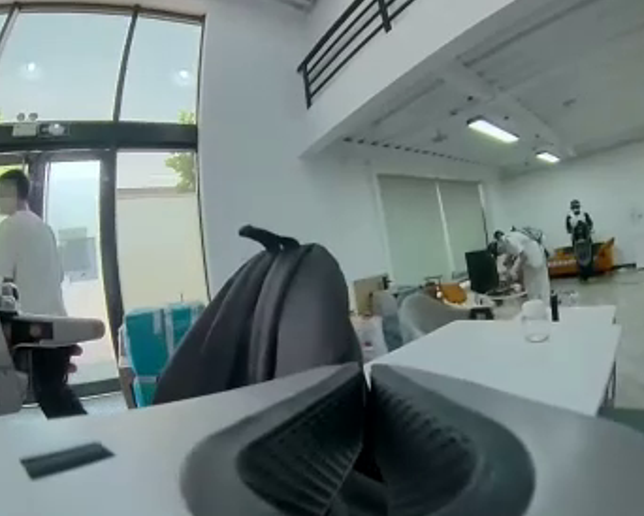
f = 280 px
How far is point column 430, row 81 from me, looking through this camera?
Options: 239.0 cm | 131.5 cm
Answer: 239.0 cm
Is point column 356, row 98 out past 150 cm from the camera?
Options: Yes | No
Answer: Yes
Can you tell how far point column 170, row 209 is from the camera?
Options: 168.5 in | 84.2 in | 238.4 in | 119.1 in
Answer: 119.1 in
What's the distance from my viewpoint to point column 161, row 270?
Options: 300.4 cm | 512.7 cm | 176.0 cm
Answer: 300.4 cm
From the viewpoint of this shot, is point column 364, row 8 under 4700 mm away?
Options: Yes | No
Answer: Yes
